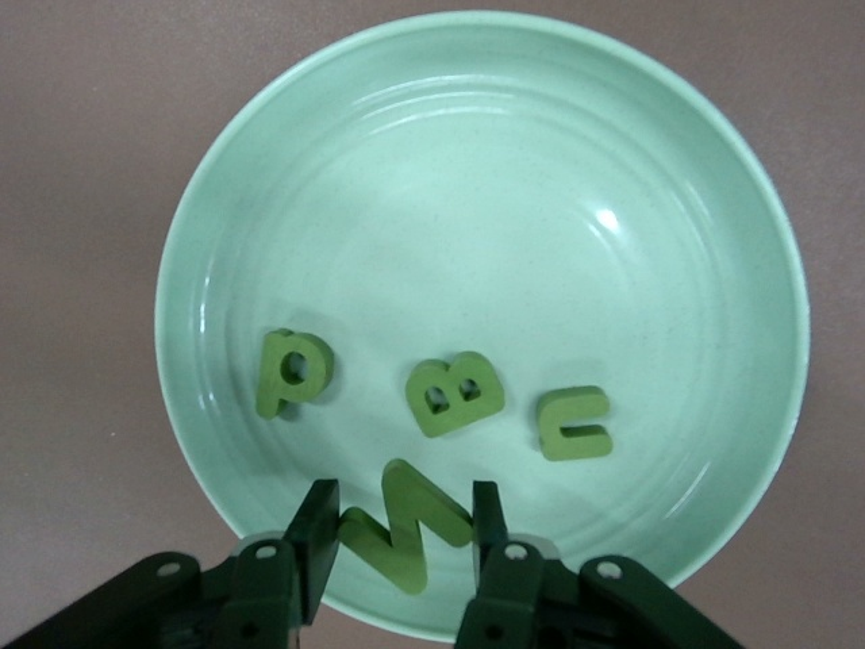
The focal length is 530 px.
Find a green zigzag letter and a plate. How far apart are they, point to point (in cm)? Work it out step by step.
Green zigzag letter: at (404, 537), depth ≈ 15.1 cm
Plate: at (514, 202), depth ≈ 16.8 cm
Difference across the image ≈ 10.7 cm
Depth difference = 16.8 - 15.1 = 1.7 cm
Distance = √(difference across the image² + depth difference²) = √(10.7² + 1.7²) = 10.8 cm
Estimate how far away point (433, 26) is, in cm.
13.8
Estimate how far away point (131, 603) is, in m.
0.10
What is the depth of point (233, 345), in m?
0.18
